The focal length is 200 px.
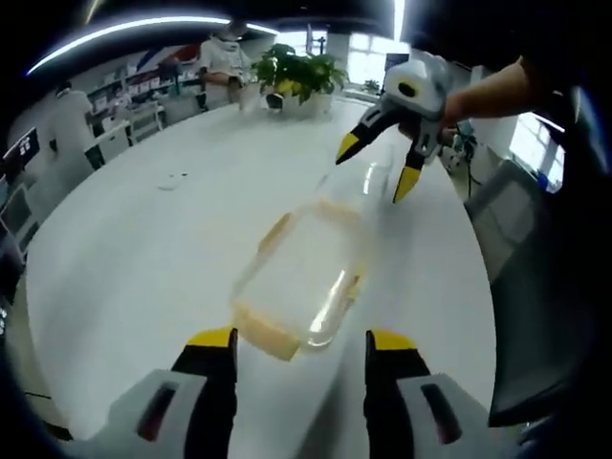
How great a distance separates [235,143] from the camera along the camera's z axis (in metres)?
0.472

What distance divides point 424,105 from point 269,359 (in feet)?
1.026

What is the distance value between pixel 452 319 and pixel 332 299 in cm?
15.0

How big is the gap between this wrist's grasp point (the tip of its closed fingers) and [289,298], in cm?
6.8

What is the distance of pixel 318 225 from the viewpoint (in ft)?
0.870

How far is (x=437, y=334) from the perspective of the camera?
6.39 inches

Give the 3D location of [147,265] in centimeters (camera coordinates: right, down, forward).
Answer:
(-20.0, 3.7, 20.1)

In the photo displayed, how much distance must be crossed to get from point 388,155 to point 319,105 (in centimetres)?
38.1

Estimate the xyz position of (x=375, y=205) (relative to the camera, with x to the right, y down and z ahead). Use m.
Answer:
(0.115, -0.051, 0.308)

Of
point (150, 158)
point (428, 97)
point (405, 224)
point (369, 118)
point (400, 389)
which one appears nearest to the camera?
point (400, 389)

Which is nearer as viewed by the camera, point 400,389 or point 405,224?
point 400,389

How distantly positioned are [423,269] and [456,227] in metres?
0.158

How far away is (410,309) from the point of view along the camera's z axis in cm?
18.5

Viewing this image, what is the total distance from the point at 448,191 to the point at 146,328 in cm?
59.9

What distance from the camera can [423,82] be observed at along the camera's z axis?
143 millimetres

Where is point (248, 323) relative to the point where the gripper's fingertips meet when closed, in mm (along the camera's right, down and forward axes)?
(-48, 29, 44)

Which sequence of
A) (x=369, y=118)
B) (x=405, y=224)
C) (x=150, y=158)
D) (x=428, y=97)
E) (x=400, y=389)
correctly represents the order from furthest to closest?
1. (x=150, y=158)
2. (x=405, y=224)
3. (x=369, y=118)
4. (x=428, y=97)
5. (x=400, y=389)

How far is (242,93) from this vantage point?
75.0 centimetres

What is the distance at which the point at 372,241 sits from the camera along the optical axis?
25.1 centimetres

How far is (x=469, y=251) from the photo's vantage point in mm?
252

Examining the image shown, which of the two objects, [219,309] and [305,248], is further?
[305,248]

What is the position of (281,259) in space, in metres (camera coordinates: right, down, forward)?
(-0.024, 0.025, 0.223)

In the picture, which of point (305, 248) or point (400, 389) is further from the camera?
point (305, 248)

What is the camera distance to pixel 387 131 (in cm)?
69.6

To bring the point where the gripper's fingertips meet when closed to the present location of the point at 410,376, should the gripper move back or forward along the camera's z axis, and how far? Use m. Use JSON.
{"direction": "back", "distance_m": 0.066}

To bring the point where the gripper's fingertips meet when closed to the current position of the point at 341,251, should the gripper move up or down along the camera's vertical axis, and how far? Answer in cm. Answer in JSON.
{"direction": "up", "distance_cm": 3.2}

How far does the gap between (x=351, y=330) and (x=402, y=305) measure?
0.212 feet
